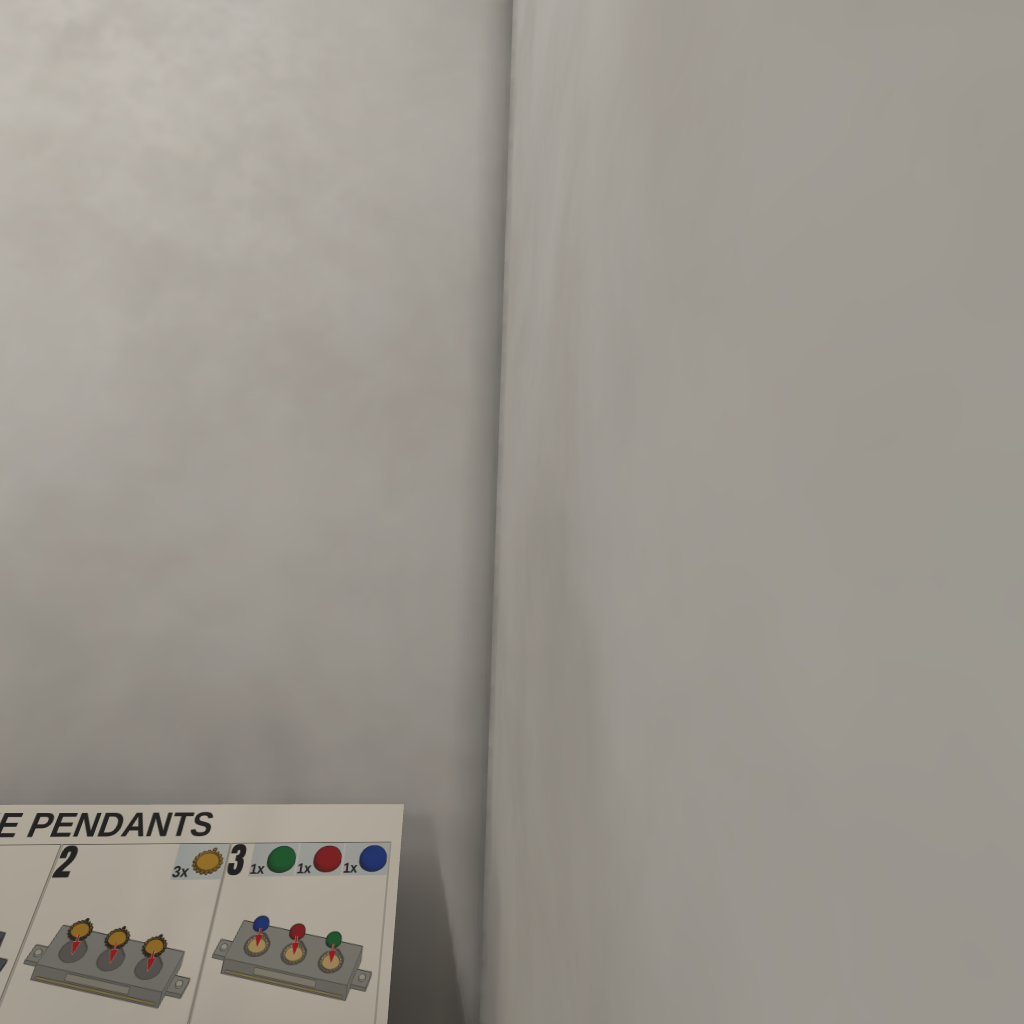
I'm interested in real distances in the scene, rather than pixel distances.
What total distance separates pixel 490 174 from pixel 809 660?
2.522 ft

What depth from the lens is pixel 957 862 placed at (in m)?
0.075

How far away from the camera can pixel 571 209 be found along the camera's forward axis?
0.335 m

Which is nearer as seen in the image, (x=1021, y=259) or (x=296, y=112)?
(x=1021, y=259)

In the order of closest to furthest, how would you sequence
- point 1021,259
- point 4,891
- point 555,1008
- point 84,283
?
1. point 1021,259
2. point 555,1008
3. point 4,891
4. point 84,283

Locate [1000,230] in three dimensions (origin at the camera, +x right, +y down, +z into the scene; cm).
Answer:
(5.8, -3.3, 7.3)

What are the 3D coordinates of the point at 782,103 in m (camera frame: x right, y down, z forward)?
(0.054, -0.082, 0.124)

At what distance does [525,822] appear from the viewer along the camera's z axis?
38.4cm

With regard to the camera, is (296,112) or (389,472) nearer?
(389,472)

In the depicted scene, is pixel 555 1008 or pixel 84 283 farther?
pixel 84 283

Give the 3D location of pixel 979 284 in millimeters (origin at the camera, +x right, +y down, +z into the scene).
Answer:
(57, -28, 76)

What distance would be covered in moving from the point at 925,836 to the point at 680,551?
0.295ft

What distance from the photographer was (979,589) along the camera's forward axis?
0.242 feet

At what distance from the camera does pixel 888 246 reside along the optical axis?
92 mm

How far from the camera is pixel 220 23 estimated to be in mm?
727

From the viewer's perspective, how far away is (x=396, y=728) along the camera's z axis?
2.037 ft

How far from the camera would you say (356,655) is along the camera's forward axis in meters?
0.628

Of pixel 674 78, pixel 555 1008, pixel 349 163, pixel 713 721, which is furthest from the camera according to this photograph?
pixel 349 163

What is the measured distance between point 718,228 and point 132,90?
2.737 ft

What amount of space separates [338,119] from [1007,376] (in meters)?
0.833

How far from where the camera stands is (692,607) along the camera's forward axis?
154 millimetres

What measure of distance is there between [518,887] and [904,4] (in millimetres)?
445

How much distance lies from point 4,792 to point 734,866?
2.296 feet
